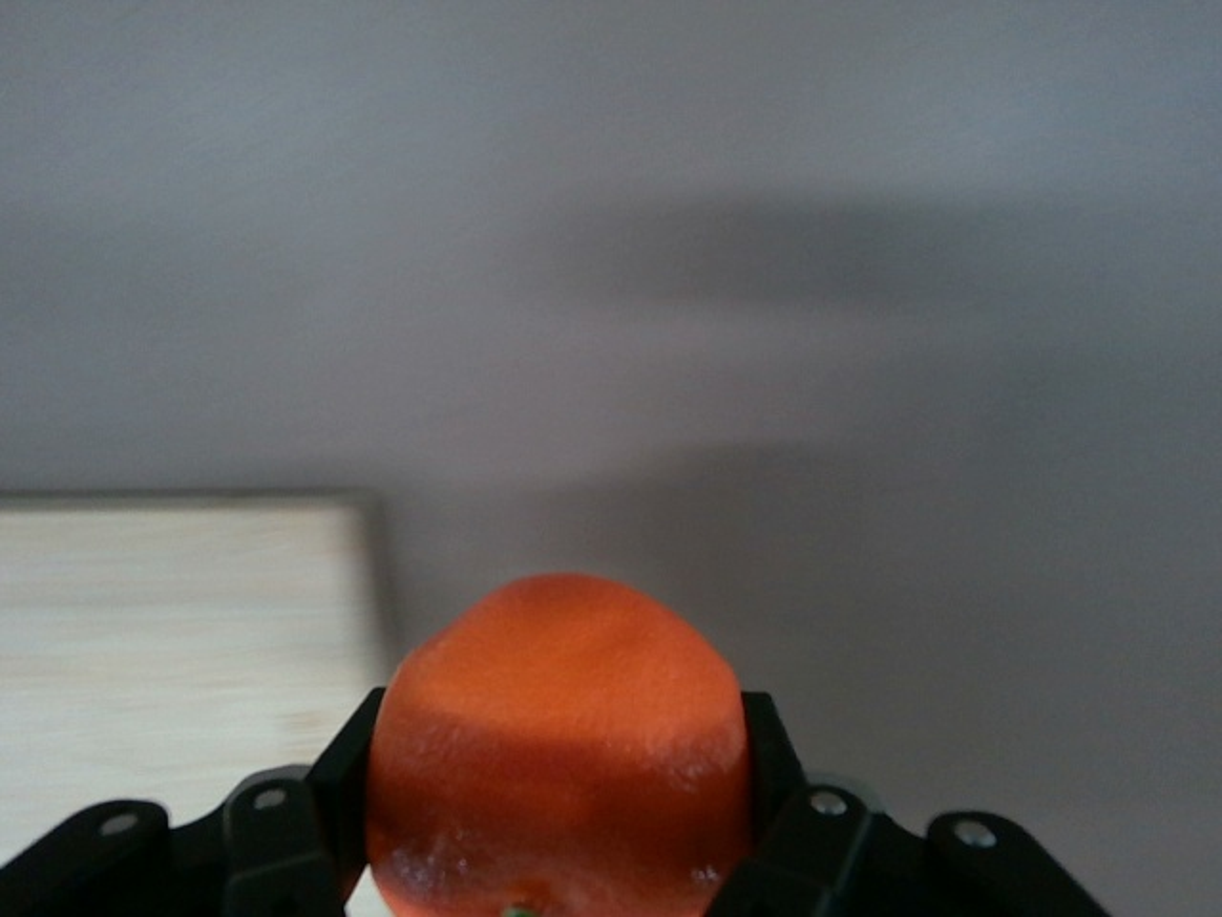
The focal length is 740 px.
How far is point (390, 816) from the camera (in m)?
0.122
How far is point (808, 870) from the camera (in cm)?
9.2
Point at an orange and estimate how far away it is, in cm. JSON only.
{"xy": [558, 755], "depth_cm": 12.1}
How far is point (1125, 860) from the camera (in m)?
0.348
